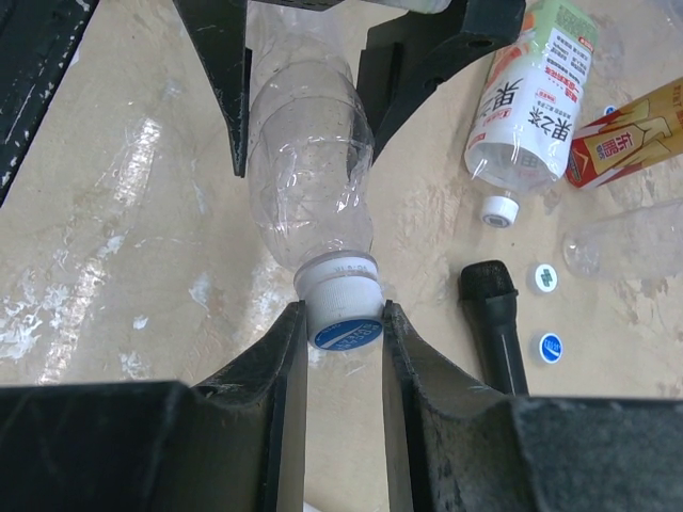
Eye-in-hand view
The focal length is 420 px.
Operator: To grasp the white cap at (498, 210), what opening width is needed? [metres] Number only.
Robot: 0.031
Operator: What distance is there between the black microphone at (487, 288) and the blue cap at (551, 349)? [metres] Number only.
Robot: 0.112
